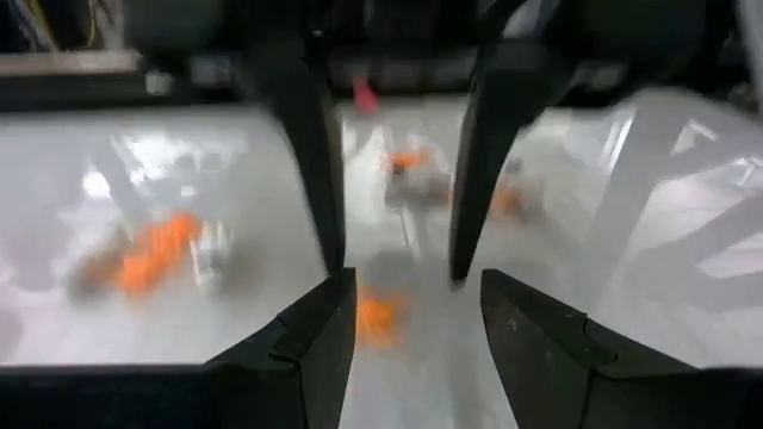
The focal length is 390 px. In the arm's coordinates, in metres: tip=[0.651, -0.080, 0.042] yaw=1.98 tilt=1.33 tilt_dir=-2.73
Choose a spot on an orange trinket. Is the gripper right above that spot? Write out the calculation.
Orange trinket: at (376, 316)
Going straight down, the gripper lands at: (415, 357)
Error right in the image ≈ -0.013 m
Error up in the image ≈ 0.017 m
Image right, in the arm's axes = (cos(yaw), sin(yaw)) = (cos(1.98), sin(1.98)) = (-0.398, 0.917)
Image up, in the arm's axes = (-sin(yaw), cos(yaw)) = (-0.917, -0.398)
Move = error right · image right + error up · image up = -0.013 · (-0.398, 0.917) + 0.017 · (-0.917, -0.398) = (-0.010, -0.019) m
Target = tip + move = (0.651, -0.080) + (-0.010, -0.019) = (0.641, -0.099) m
Distance to move = √((-0.010)² + (-0.019)²) = 0.021 m
Lined up (within 0.02 m)? 0.021 ≥ 0.02, so no
